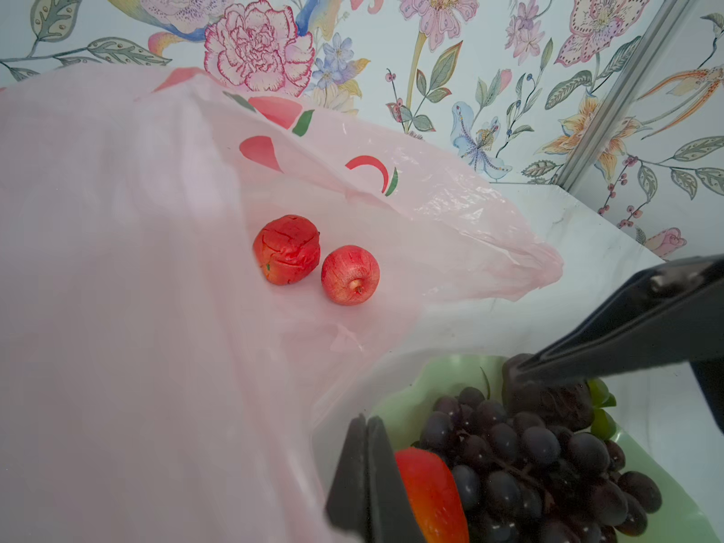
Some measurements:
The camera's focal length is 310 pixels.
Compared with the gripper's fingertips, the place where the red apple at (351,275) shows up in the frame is higher.
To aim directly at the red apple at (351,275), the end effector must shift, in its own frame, down.
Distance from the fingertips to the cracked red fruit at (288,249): 0.236 metres.
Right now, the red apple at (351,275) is 0.213 metres from the gripper tips.
